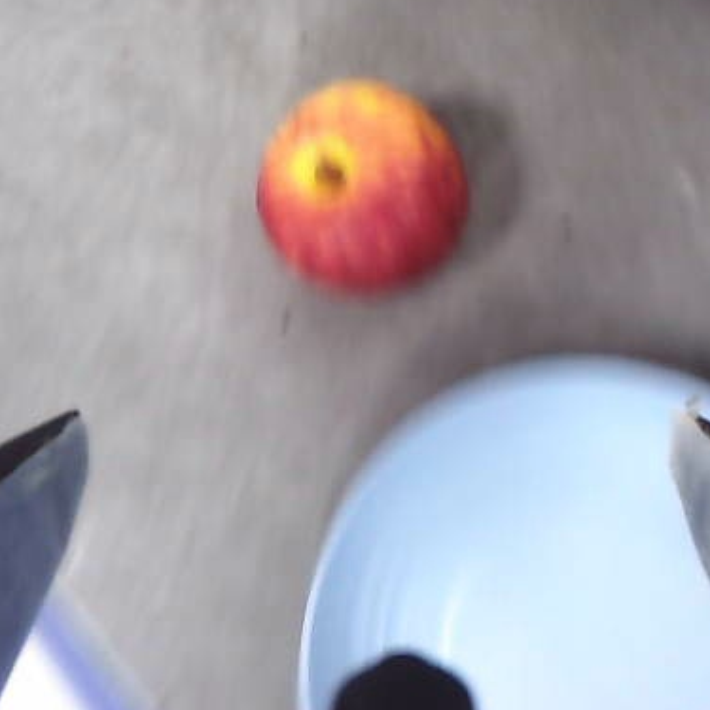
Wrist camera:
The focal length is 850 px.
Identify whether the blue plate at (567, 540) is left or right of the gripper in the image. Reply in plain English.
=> To line up with the blue plate at (567, 540), the gripper must shift right.
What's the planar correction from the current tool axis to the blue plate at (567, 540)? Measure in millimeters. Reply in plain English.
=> Aligning the claw with the blue plate at (567, 540) in the gripper frame takes 63mm right and 127mm down.
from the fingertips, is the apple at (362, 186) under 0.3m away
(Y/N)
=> Y.
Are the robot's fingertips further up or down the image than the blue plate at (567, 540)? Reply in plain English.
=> In the image, the robot's fingertips appear further up.
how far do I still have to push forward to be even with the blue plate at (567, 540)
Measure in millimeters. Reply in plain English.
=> Depth-wise, along the approach, the blue plate at (567, 540) lies in front of the fingers by 133mm.
